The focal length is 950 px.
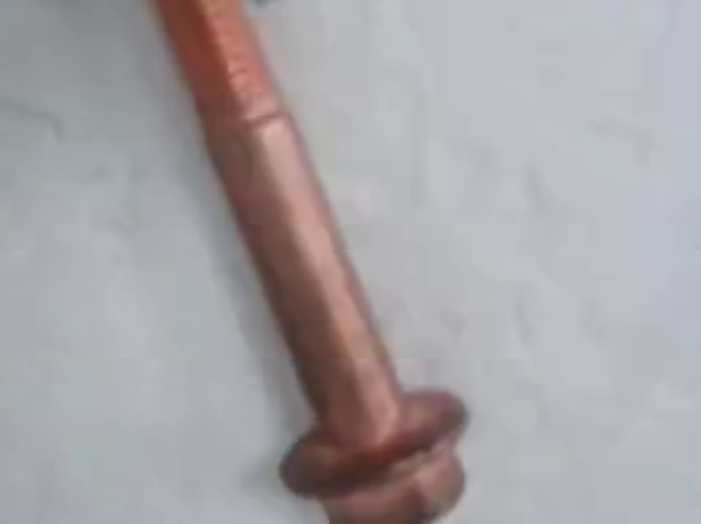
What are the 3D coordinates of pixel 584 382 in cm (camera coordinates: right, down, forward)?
(3.6, 1.9, 16.2)

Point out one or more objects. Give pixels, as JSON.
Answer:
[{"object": "bolt", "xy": [282, 233]}]

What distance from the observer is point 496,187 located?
6.03 inches

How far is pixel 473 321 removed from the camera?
0.16 metres

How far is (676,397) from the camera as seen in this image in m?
0.17

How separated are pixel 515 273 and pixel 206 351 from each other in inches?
1.97

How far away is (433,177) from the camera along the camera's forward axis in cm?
15.1

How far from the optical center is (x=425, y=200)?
0.15 meters

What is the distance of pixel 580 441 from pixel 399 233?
4.5 centimetres

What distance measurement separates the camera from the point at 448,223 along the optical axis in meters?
0.15

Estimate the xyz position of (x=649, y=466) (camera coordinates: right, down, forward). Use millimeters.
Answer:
(47, 32, 166)

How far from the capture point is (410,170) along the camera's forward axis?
150 mm

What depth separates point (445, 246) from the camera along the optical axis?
15.4 cm
